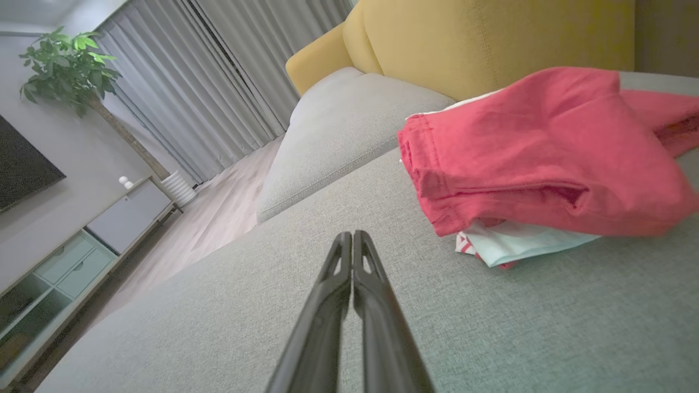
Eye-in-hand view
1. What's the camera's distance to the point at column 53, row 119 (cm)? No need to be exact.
230 cm
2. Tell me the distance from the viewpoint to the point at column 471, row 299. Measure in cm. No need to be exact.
17 cm
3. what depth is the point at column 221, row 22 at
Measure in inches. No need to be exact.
115 in
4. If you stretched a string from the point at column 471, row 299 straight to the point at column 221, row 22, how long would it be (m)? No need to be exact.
3.86 m
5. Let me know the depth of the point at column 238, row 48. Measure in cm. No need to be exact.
307 cm
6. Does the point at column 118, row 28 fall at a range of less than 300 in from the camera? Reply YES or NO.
YES
